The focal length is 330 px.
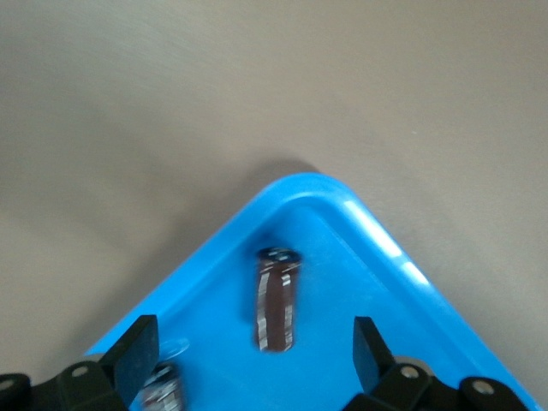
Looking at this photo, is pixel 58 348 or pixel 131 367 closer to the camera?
pixel 131 367

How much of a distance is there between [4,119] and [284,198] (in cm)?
17.9

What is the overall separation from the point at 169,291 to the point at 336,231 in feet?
0.361

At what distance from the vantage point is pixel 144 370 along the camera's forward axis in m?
0.135

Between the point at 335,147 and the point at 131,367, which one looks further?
the point at 335,147

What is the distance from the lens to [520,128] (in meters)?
0.218

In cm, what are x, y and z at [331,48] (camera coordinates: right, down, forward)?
(3.4, -9.9, 20.3)

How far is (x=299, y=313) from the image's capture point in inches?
9.12

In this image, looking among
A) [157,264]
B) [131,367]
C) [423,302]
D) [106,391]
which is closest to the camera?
[106,391]

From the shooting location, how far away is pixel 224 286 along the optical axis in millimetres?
225

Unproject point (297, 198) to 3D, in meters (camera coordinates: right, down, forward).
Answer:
(0.012, -0.006, 0.189)

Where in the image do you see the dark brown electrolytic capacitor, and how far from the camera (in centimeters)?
[276,300], 19.3 centimeters

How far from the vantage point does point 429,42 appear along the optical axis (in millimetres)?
205

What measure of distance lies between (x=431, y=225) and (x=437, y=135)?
61mm

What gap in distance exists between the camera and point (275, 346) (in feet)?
0.658

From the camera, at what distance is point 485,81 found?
0.211 m

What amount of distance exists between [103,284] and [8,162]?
0.097 metres

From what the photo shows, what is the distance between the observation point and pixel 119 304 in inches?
8.95
